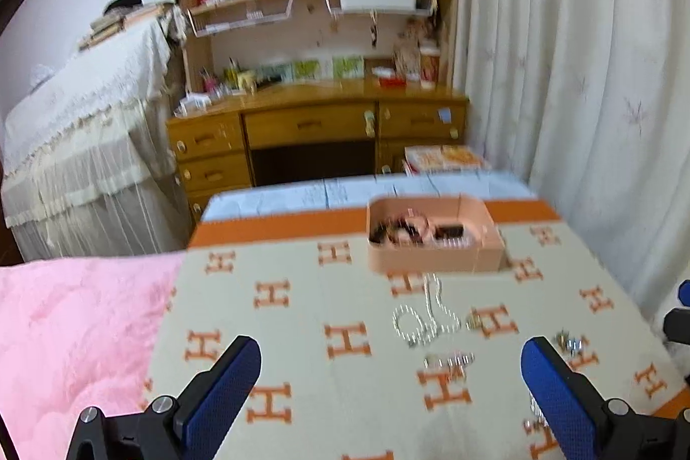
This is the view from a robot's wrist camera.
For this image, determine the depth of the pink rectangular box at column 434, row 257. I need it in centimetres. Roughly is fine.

39 cm

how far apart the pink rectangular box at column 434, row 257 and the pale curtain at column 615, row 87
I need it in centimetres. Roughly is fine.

46 cm

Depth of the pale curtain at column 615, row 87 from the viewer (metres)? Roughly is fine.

0.38 m

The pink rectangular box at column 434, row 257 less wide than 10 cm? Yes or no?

no

